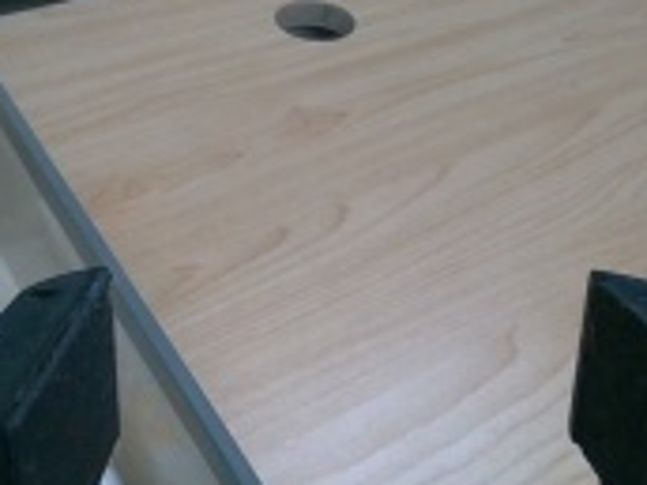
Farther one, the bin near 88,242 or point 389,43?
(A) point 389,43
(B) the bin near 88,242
(A)

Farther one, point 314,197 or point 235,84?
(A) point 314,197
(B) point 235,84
(B)

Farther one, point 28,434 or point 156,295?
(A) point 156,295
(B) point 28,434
(A)

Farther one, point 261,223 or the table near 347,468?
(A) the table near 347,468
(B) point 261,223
(B)

